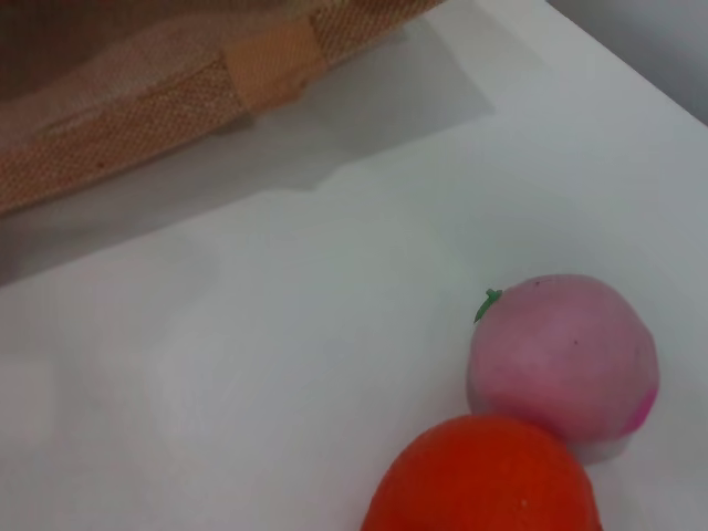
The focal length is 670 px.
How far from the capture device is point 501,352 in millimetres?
233

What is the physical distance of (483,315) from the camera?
0.256 metres

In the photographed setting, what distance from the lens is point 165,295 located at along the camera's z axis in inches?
10.45

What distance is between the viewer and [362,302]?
0.276 m

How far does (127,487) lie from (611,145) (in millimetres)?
267

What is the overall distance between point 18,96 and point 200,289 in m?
0.111

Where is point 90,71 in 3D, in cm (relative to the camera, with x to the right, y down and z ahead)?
(-11.4, -8.2, 28.3)

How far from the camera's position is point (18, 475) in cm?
22.7

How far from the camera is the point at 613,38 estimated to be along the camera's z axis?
1.309 ft

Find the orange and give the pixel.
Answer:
(481, 480)

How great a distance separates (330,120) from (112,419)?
6.52 inches

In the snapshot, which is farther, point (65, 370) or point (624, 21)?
point (624, 21)

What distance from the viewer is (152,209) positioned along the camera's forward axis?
0.930ft

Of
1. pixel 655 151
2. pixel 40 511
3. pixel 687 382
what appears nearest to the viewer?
pixel 40 511

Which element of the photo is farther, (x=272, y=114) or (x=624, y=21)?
(x=624, y=21)

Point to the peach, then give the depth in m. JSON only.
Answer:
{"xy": [558, 360], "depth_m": 0.224}

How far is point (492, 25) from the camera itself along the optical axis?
1.205ft

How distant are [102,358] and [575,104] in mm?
256

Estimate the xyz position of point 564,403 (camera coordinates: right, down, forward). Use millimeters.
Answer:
(67, 45, 224)
